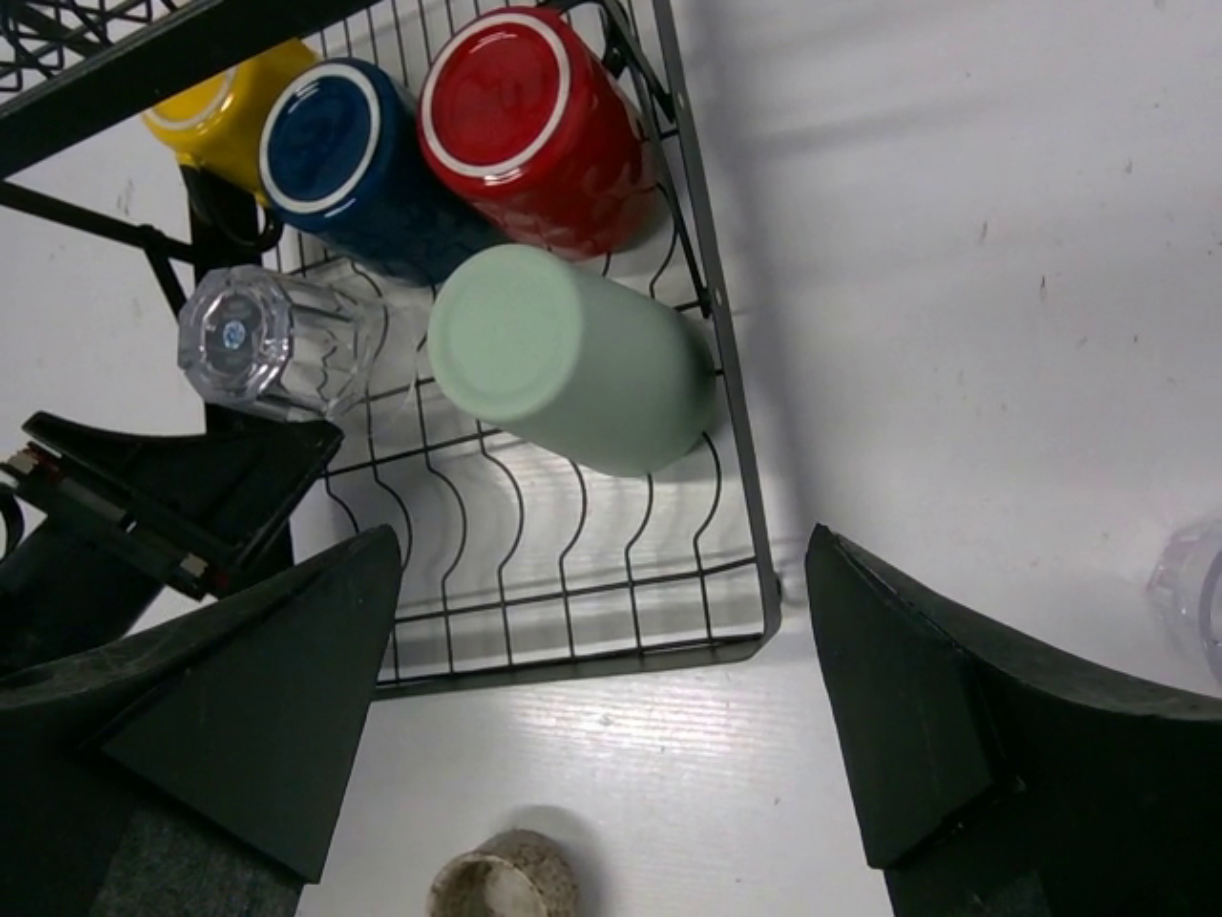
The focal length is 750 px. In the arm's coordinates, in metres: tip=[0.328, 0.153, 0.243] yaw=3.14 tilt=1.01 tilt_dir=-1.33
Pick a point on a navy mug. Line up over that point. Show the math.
Navy mug: pixel (350, 180)
Where the gripper would land: (795, 533)
Offset right in the image ≈ -0.171 m
Offset up in the image ≈ 0.156 m
Image right, in the arm's axes = (cos(yaw), sin(yaw)) = (cos(3.14), sin(3.14)) = (-1.000, 0.002)
Image up, in the arm's axes = (-sin(yaw), cos(yaw)) = (-0.002, -1.000)
Move = offset right · image right + offset up · image up = -0.171 · (-1.000, 0.002) + 0.156 · (-0.002, -1.000) = (0.171, -0.156) m
New position = tip + move = (0.328, 0.153) + (0.171, -0.156) = (0.499, -0.003) m
Distance to move = √(0.171² + (-0.156)²) = 0.231 m
Lined up before moving (within 0.02 m)? 0.231 ≥ 0.02, so no
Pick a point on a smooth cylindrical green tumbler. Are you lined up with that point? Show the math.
Smooth cylindrical green tumbler: pixel (548, 352)
Where the gripper would land: (795, 533)
Offset right in the image ≈ -0.052 m
Offset up in the image ≈ 0.060 m
Image right, in the arm's axes = (cos(yaw), sin(yaw)) = (cos(3.14), sin(3.14)) = (-1.000, 0.002)
Image up, in the arm's axes = (-sin(yaw), cos(yaw)) = (-0.002, -1.000)
Move = offset right · image right + offset up · image up = -0.052 · (-1.000, 0.002) + 0.060 · (-0.002, -1.000) = (0.052, -0.060) m
New position = tip + move = (0.328, 0.153) + (0.052, -0.060) = (0.380, 0.093) m
Distance to move = √(0.052² + (-0.060)²) = 0.079 m
Lined up (within 0.02 m)? 0.079 ≥ 0.02, so no
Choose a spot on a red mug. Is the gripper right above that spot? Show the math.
Red mug: pixel (531, 134)
Where the gripper would land: (795, 533)
Offset right in the image ≈ -0.082 m
Offset up in the image ≈ 0.160 m
Image right, in the arm's axes = (cos(yaw), sin(yaw)) = (cos(3.14), sin(3.14)) = (-1.000, 0.002)
Image up, in the arm's axes = (-sin(yaw), cos(yaw)) = (-0.002, -1.000)
Move = offset right · image right + offset up · image up = -0.082 · (-1.000, 0.002) + 0.160 · (-0.002, -1.000) = (0.082, -0.160) m
New position = tip + move = (0.328, 0.153) + (0.082, -0.160) = (0.410, -0.007) m
Distance to move = √(0.082² + (-0.160)²) = 0.180 m
Lined up (within 0.02 m)? 0.180 ≥ 0.02, so no
